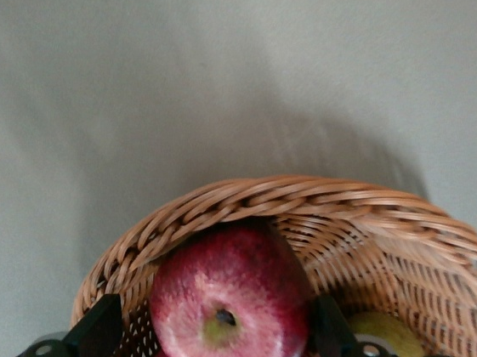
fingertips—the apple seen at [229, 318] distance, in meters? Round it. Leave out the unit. 0.03
